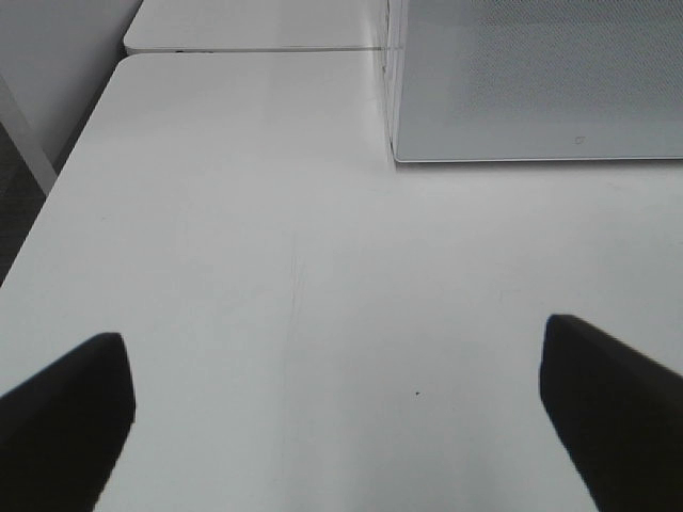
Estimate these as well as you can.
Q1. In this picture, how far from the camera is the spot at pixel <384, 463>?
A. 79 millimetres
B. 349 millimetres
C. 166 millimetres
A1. B. 349 millimetres

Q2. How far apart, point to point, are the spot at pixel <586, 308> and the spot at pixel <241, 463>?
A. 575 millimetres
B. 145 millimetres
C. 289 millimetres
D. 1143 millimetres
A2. C. 289 millimetres

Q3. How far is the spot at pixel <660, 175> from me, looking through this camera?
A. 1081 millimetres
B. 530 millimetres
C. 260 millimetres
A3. B. 530 millimetres

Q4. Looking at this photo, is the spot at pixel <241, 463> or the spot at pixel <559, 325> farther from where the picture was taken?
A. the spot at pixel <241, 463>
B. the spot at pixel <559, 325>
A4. A. the spot at pixel <241, 463>

